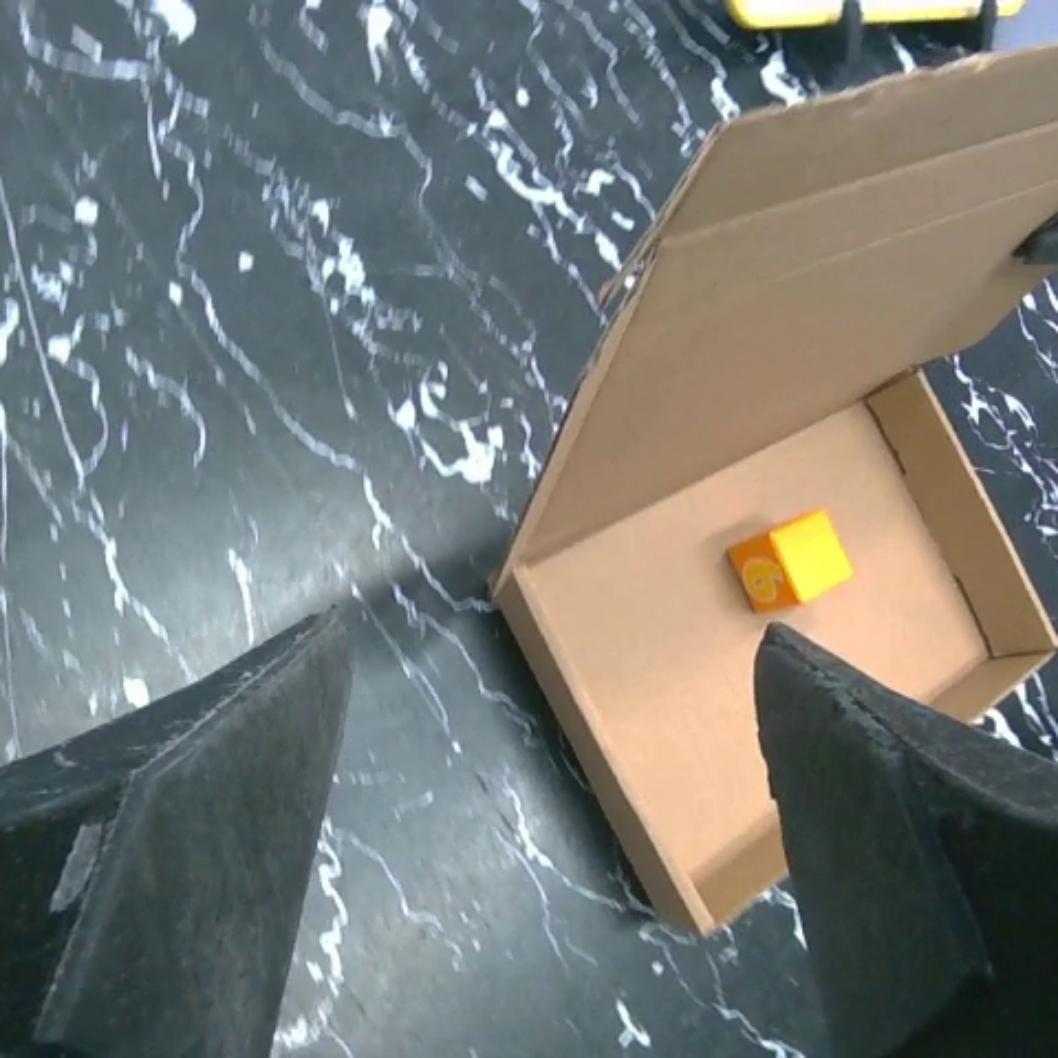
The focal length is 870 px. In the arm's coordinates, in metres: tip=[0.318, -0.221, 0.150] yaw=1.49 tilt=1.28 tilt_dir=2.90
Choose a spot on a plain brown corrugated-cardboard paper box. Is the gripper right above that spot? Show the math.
Plain brown corrugated-cardboard paper box: pixel (829, 252)
Going straight down, the gripper lands at: (343, 739)
Error right in the picture ≈ 0.072 m
Error up in the picture ≈ 0.104 m
Picture right, in the arm's axes = (cos(yaw), sin(yaw)) = (cos(1.49), sin(1.49)) = (0.081, 0.997)
Picture up, in the arm's axes = (-sin(yaw), cos(yaw)) = (-0.997, 0.081)
Move = error right · picture right + error up · picture up = 0.072 · (0.081, 0.997) + 0.104 · (-0.997, 0.081) = (-0.098, 0.080) m
Target = tip + move = (0.318, -0.221) + (-0.098, 0.080) = (0.220, -0.141) m
Distance to move = √((-0.098)² + 0.080²) = 0.127 m
Lined up (within 0.02 m)? 0.127 ≥ 0.02, so no
